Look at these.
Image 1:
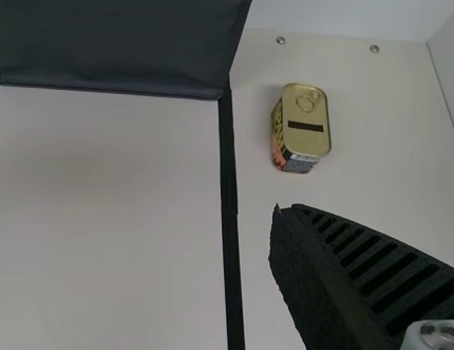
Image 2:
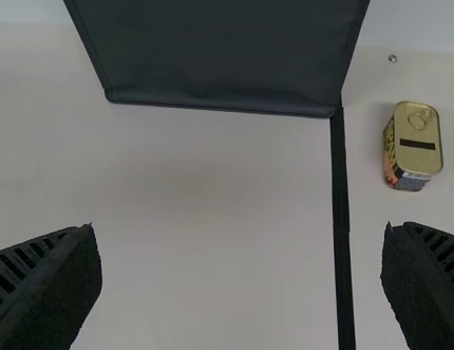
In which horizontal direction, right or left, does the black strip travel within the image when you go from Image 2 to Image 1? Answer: left
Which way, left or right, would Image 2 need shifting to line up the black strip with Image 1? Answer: left
